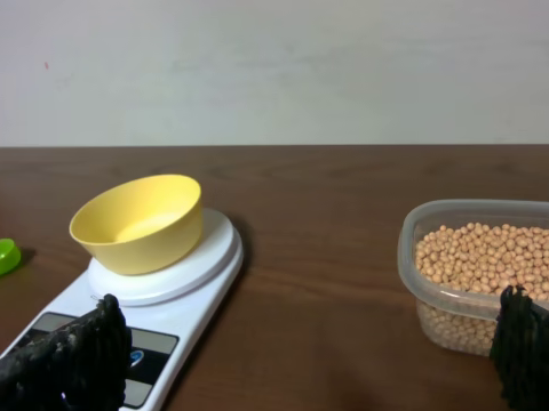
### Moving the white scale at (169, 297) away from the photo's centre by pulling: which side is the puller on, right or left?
left

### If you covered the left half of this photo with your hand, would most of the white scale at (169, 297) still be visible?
no

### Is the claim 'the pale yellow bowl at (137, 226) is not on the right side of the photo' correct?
yes

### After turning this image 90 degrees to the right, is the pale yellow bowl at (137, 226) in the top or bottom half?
top

